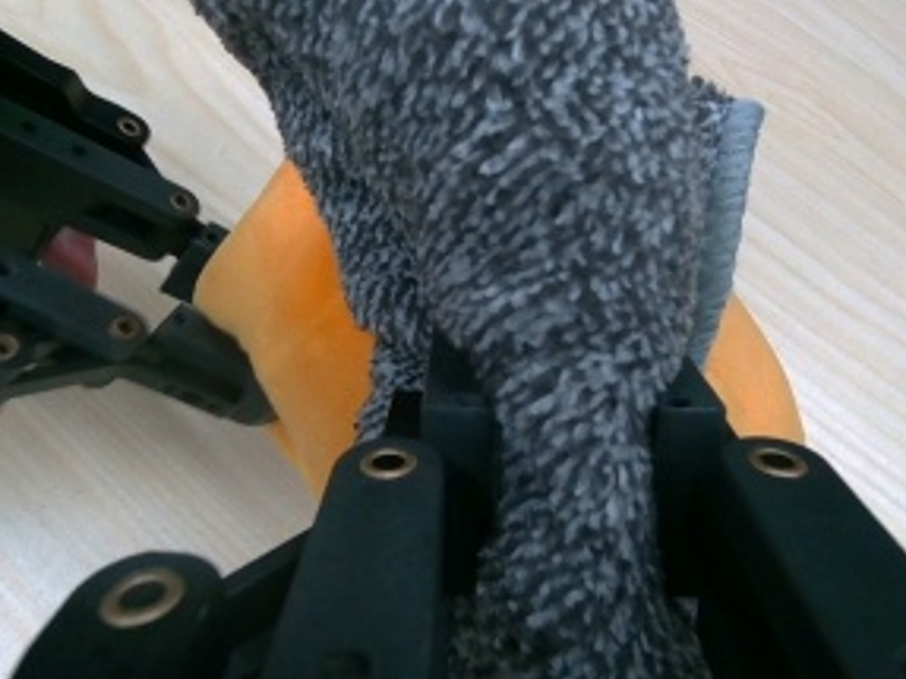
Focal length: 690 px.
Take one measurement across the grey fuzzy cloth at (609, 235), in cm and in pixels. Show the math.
True span ≈ 5.6 cm
Edges: (370, 331), (743, 182)
Span in the image = √((743 − 370)² + (331 − 182)²) = 402 px
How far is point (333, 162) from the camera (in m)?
0.09
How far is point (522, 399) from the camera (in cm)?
7.6
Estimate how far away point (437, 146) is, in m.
0.07
